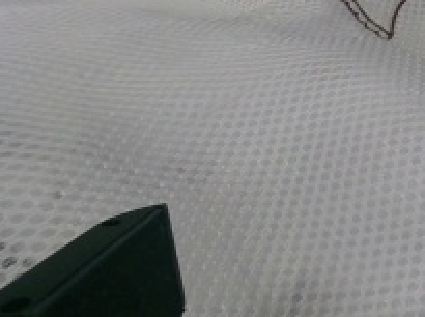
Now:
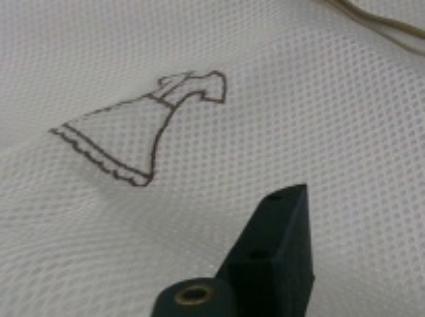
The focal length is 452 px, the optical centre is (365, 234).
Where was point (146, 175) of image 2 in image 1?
[387, 33]
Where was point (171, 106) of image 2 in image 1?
out of view
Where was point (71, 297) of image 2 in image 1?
[345, 94]
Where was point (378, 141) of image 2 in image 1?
out of view
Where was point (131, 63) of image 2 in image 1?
out of view
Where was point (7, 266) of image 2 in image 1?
[293, 63]
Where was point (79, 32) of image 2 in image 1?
out of view
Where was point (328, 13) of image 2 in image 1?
out of view
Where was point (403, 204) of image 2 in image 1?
out of view
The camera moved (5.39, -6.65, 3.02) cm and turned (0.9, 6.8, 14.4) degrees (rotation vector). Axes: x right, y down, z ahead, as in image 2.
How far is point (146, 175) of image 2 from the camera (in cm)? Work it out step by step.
Same point in image 1: (387, 33)
Lens distortion: small
Corrected for the turn = (387, 33) rotated by (-0.9, -6.8, -14.4) degrees = (284, 47)
Parallax in x = 284 - 146 = 138 px
Pixels from centre = 284 - 365 = -81 px
Depth = (focal length * move right - pixels from centre * move ahead) / parallax = (452 * 5.39 - (-81) * 3.02) / 138 = (2436.28 - (-244.62)) / 138 = 2680.9 / 138 = 19.4 cm
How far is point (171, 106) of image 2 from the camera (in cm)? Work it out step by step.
Same point in image 1: out of view, so can't triangulate
Estimated depth ≈ 20.9 cm
